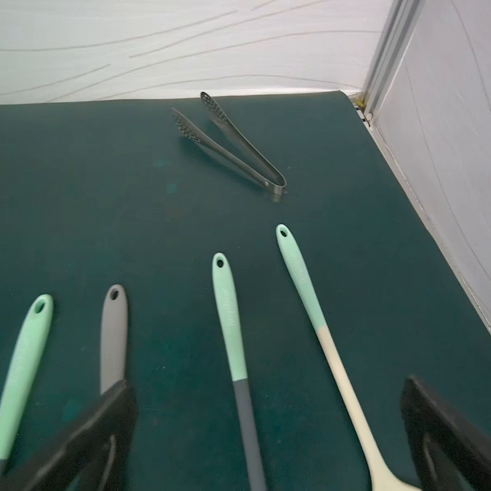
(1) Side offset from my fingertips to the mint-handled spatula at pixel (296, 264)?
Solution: Right 3.1 cm
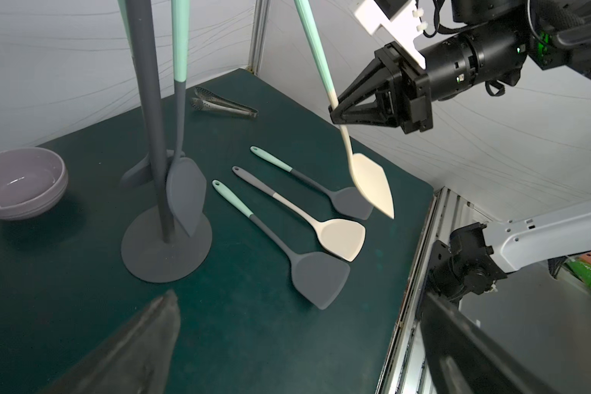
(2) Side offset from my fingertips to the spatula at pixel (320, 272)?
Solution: Right 3.7 cm
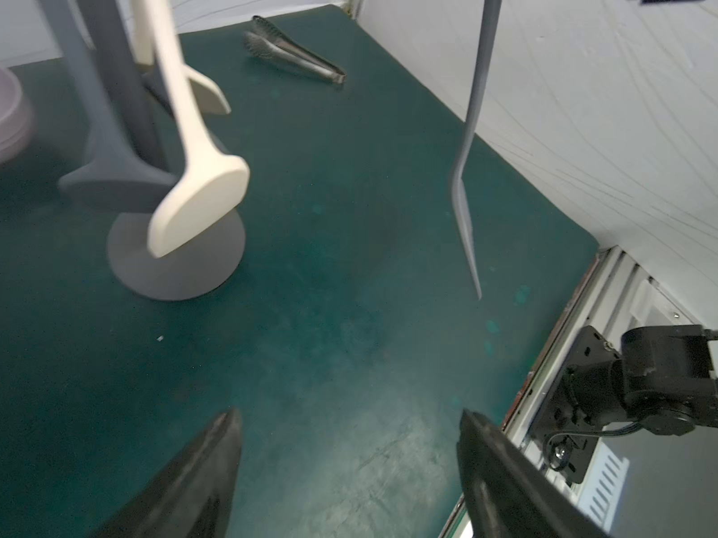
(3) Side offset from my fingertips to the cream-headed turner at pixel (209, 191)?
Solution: Left 9.4 cm
